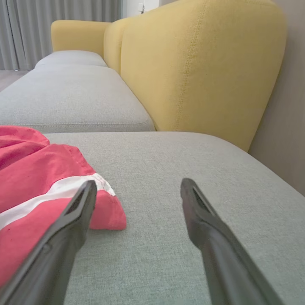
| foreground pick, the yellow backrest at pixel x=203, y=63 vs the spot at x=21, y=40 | the yellow backrest at pixel x=203, y=63 |
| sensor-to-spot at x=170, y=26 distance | 63.3 cm |
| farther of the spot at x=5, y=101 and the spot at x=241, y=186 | the spot at x=5, y=101 |
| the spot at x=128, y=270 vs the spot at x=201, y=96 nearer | the spot at x=128, y=270 |
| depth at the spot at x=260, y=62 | 59.4 cm |
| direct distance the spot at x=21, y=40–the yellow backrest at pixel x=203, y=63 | 339.8 cm |
